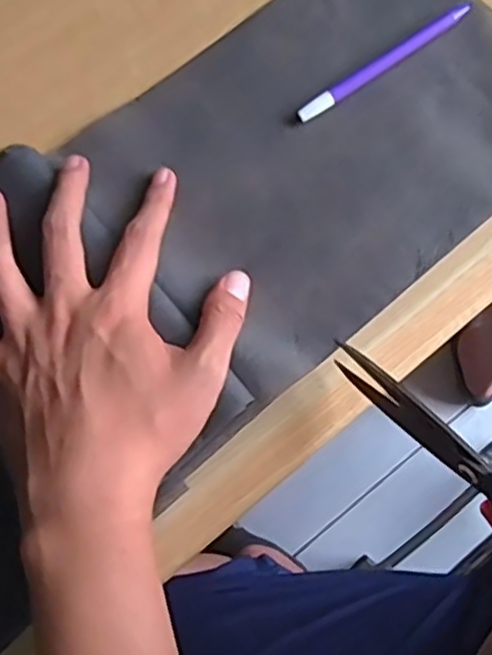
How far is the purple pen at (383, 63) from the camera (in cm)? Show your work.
Edge pixels: (297, 119), (470, 7)
Real span across the line of sight ≈ 13.2 cm
Apparent span = sqrt((470 - 297)^2 + (119 - 7)^2) = 206 px
Focal length ≈ 690 px
Distance = focal length * real span / apparent span = 690 * 13.2 / 206 = 44.2 cm
